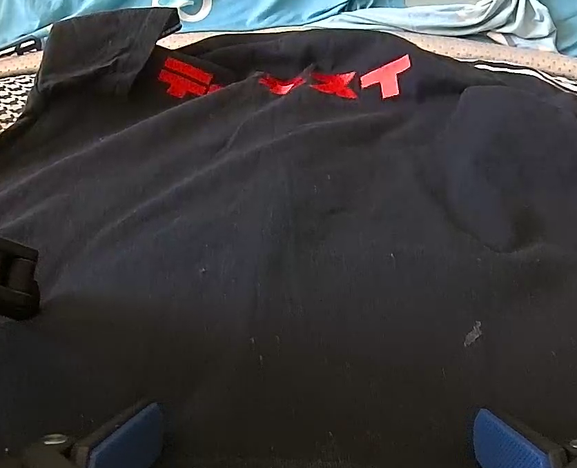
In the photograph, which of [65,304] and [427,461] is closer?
[427,461]

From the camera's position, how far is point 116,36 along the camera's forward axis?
0.375m

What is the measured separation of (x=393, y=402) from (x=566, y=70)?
1.600 feet

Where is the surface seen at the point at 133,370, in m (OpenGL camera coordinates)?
(-0.052, -0.044, -0.162)

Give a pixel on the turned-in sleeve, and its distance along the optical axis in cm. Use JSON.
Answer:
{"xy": [493, 172], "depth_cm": 25.7}

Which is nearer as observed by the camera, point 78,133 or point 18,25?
point 78,133

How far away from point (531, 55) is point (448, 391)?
473mm

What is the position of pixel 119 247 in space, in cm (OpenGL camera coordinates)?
(-7.8, -0.5, -22.8)

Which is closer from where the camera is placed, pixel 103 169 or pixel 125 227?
pixel 125 227

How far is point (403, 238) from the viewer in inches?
8.85

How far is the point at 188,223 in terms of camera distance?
0.792ft

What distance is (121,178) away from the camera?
29.1 centimetres

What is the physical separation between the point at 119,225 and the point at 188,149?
0.091 metres

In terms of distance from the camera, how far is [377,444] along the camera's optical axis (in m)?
0.135

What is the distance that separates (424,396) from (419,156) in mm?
183

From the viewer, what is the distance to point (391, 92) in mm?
375

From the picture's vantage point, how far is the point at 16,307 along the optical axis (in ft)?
0.440

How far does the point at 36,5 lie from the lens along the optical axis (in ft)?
1.798
